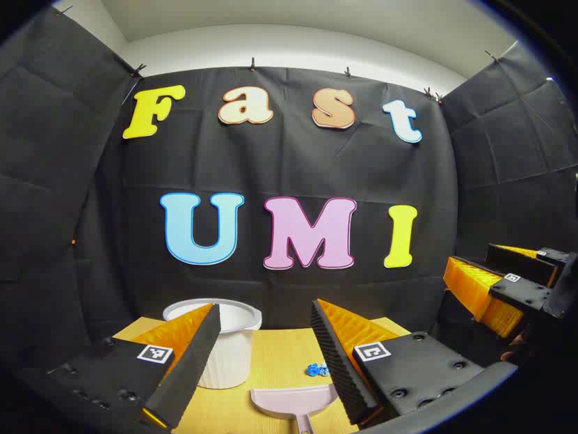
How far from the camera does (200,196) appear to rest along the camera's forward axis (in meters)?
0.820

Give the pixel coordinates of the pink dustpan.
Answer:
[295,401]

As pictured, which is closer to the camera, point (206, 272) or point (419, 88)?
point (206, 272)

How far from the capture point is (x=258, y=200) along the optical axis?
836 millimetres

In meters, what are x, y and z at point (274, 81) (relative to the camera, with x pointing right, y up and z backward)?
(-0.051, 0.772, -0.932)

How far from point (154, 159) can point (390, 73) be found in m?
1.561

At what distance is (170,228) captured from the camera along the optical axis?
0.778 m

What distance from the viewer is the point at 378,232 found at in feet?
2.853

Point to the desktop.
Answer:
(279, 352)

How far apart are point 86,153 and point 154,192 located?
0.395m

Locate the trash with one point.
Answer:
(316,370)

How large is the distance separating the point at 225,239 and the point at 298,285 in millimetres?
333

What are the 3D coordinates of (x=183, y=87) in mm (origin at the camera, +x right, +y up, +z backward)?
(-524, 764, -871)

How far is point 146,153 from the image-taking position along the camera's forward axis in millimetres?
802

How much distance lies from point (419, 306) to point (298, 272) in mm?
681

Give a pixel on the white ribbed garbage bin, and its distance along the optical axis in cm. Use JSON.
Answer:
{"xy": [227, 345], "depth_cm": 35.4}

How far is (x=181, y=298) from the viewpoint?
765 millimetres

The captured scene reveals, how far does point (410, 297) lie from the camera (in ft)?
2.864

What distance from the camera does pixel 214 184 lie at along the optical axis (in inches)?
32.75

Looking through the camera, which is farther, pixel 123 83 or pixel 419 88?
pixel 419 88
